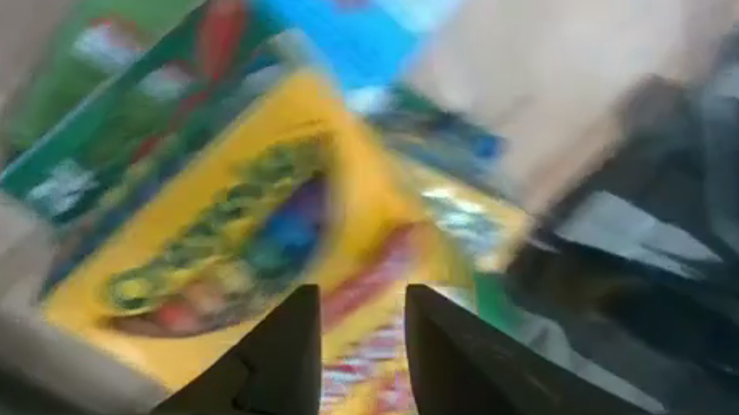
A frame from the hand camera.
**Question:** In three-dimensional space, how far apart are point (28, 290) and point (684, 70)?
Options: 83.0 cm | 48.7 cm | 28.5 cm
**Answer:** 28.5 cm

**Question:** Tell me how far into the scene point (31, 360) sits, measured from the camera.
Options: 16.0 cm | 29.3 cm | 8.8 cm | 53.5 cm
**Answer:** 16.0 cm

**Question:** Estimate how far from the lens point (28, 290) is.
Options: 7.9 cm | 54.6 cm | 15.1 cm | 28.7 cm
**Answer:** 15.1 cm

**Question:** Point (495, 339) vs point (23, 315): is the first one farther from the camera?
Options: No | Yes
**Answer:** No

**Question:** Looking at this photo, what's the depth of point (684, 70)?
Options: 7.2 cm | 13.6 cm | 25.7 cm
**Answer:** 25.7 cm

